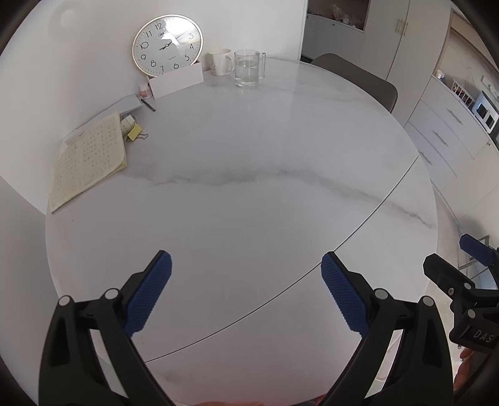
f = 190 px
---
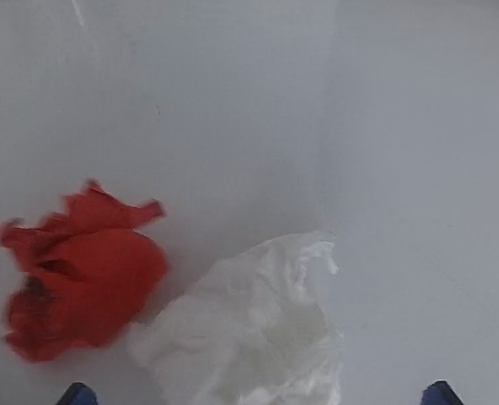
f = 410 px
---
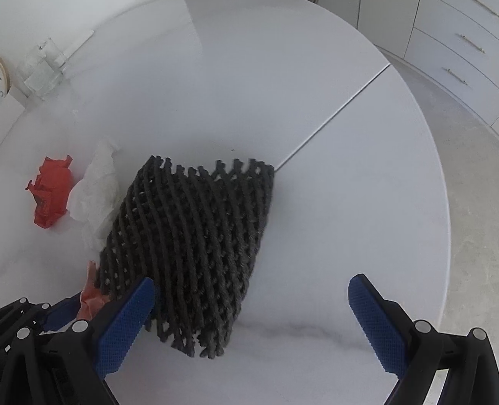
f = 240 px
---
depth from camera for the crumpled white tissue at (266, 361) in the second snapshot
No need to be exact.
132mm
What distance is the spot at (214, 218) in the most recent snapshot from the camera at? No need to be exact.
139mm
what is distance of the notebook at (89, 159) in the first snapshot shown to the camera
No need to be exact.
383mm
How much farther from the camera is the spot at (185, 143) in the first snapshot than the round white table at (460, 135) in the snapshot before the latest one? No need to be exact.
206mm
